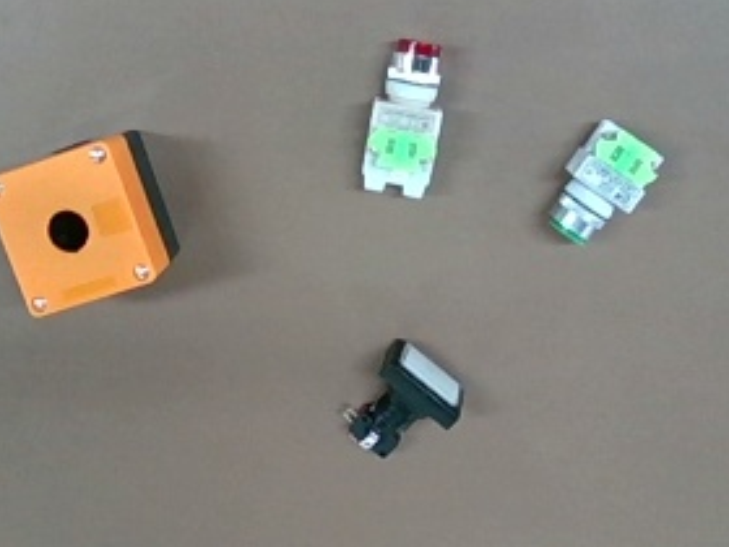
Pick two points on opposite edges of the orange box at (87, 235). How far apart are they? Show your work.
Physical span ≈ 7.9 cm
Opposite edges: (57, 151), (109, 296)
Span in the image = √((109 − 57)² + (296 − 151)²) = 154 px
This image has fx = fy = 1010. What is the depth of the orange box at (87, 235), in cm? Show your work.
Distance = focal length × physical span ÷ span in the image = 1010 × 7.9 ÷ 154 = 51.8 cm
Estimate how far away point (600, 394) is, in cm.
58.7
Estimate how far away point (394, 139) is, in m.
0.537
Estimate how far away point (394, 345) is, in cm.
58.1
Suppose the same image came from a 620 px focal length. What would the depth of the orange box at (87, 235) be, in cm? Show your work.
Distance = focal length × physical span ÷ span in the image = 620 × 7.9 ÷ 154 = 31.8 cm
